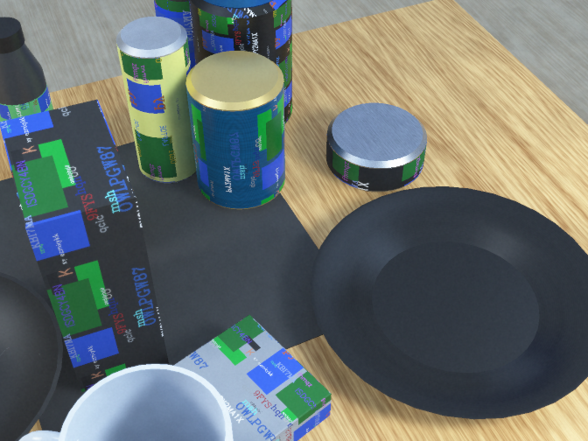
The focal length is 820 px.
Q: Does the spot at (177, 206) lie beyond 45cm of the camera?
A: Yes.
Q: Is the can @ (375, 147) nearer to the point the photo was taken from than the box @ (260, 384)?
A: No.
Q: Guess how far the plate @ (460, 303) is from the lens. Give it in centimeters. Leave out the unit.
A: 59.9
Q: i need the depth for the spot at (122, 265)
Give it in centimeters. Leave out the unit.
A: 48.4
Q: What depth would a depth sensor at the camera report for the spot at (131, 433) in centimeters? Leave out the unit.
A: 47.1
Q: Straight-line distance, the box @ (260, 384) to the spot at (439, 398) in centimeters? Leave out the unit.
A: 11.7
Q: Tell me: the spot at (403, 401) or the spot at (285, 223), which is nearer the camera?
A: spot at (403, 401)
